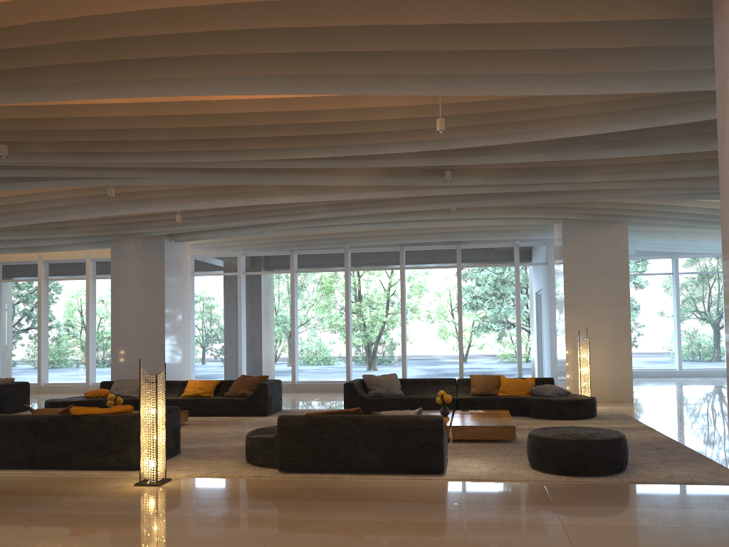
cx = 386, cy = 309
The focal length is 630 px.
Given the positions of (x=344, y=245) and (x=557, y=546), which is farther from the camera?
(x=344, y=245)

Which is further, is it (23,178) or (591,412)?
(591,412)

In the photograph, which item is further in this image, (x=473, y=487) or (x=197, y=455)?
(x=197, y=455)

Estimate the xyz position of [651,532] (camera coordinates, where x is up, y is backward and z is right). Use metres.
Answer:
(-1.52, -4.32, 1.81)

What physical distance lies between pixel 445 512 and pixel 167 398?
7.54 m

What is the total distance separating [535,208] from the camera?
1161 centimetres

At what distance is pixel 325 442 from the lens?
6.23 metres

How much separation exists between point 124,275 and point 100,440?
311 inches

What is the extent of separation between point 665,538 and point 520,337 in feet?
35.6

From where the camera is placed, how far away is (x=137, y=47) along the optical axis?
16.9 feet

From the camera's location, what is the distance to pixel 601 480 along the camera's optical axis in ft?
19.0

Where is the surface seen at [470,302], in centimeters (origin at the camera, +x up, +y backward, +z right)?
(18, -1533, 205)

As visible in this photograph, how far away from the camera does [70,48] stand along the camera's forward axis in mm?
5211

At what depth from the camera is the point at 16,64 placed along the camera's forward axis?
528 cm

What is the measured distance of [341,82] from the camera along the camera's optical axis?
557cm

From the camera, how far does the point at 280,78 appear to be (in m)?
5.54

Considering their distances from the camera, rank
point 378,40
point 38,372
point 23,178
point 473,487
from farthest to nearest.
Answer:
point 38,372
point 23,178
point 473,487
point 378,40

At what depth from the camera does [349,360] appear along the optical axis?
15463 millimetres

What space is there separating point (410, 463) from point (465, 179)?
4.45 meters

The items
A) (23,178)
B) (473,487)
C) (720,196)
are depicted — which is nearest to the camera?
(720,196)

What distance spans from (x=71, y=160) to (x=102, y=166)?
0.34m

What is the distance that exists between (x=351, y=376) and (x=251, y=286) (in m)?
3.44

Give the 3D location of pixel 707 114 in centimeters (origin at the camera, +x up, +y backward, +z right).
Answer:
(198, -640, 326)
